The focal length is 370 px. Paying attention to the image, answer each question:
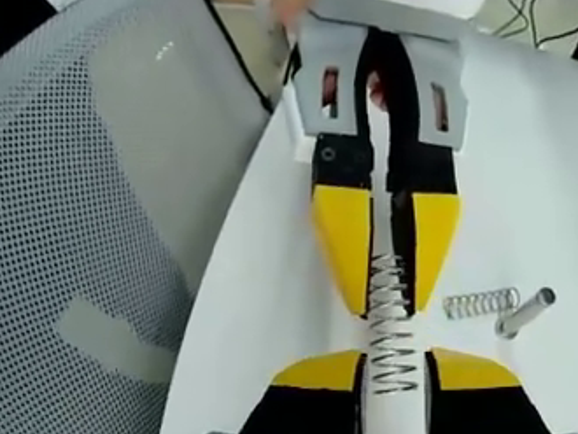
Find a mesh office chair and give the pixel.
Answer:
(34,286)

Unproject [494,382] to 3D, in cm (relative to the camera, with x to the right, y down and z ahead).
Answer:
(4.9, 4.3, 7.6)

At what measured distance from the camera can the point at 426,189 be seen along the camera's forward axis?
5.77 inches

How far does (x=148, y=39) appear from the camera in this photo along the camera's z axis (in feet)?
0.752

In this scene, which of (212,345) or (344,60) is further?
(212,345)

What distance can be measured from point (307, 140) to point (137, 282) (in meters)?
0.157

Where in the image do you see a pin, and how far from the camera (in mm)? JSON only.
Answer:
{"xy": [526, 312], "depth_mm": 179}

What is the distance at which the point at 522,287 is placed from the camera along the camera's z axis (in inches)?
8.93

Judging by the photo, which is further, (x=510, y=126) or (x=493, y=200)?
(x=510, y=126)

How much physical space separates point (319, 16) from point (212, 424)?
0.737 feet

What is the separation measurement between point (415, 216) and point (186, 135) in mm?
191

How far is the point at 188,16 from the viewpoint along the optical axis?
25.5 cm

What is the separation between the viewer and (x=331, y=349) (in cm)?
21.8

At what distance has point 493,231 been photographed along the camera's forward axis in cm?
25.7

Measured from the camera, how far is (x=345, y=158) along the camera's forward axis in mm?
147

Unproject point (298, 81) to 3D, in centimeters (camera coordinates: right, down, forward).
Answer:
(0.2, -5.7, 15.0)

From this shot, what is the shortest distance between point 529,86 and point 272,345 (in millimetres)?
423

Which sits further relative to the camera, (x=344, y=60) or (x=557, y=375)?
(x=557, y=375)

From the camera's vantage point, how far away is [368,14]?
14.1 cm
